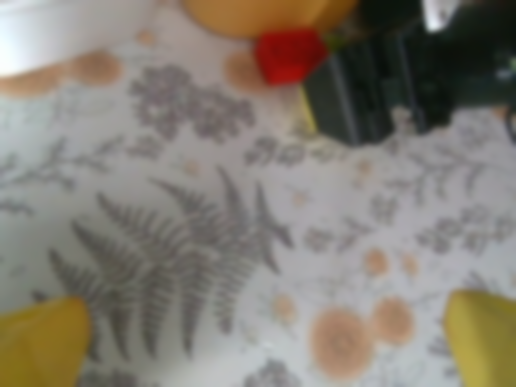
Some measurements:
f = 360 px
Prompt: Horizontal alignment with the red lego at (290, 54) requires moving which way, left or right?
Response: right

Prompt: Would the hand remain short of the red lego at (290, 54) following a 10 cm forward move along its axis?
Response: Yes

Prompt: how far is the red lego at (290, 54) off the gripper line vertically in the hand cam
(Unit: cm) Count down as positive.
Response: -4.2

